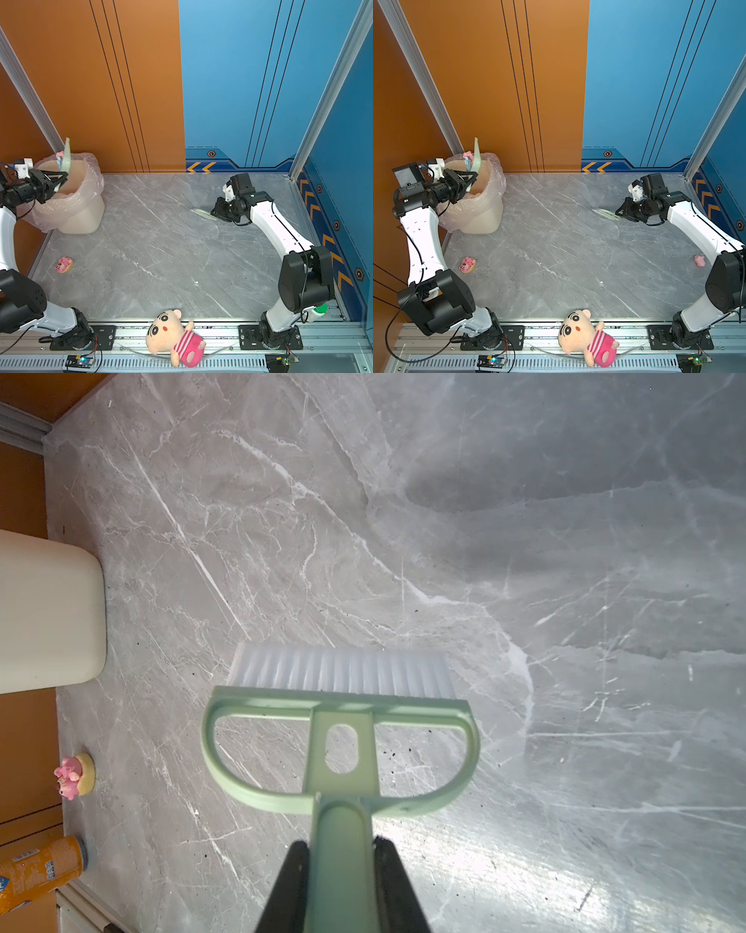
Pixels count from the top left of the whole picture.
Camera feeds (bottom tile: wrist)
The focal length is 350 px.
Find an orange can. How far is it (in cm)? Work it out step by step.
Position in the image: (29, 876)
Opposite edges: (21, 857), (40, 896)
Size in pixels = √((40 − 21)² + (896 − 857)²) = 43 px
Real size ≈ 6.2 cm
Distance from the camera = focal length × real size / size in pixels = 350 × 6.2 / 43 = 50.5 cm
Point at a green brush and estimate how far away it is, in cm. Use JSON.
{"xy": [341, 788], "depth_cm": 10.7}
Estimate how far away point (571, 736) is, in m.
0.198
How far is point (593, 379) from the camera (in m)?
0.185
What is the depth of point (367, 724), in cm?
12.2
